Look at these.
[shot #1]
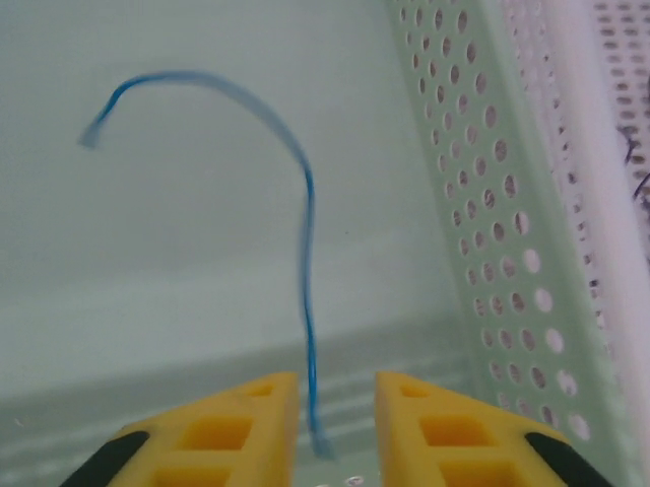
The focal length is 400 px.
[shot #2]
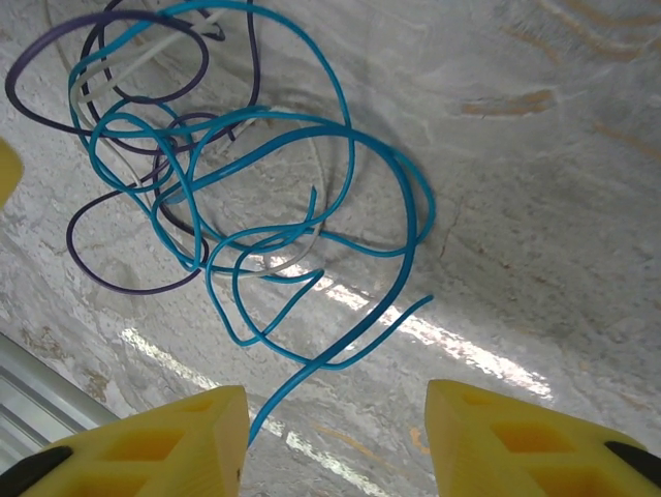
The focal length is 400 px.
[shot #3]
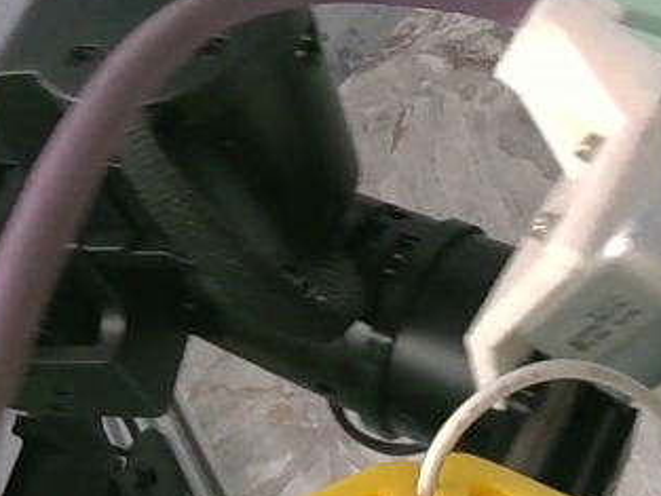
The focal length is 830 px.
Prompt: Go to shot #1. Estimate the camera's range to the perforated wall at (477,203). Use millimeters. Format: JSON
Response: {"answer_mm": 178}

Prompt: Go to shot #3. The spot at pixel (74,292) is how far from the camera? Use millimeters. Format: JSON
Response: {"answer_mm": 221}

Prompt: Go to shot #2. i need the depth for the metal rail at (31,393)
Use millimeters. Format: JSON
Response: {"answer_mm": 242}

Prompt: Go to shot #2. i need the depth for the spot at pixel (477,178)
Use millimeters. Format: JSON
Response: {"answer_mm": 119}

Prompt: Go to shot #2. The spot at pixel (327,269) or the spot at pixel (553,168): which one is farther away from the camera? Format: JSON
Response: {"answer": "spot at pixel (327,269)"}

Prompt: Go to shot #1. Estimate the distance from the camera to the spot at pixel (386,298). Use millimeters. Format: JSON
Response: {"answer_mm": 204}

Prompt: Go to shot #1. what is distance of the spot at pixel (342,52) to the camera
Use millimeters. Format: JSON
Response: {"answer_mm": 230}

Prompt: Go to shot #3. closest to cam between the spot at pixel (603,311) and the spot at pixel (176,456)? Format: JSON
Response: {"answer": "spot at pixel (603,311)"}

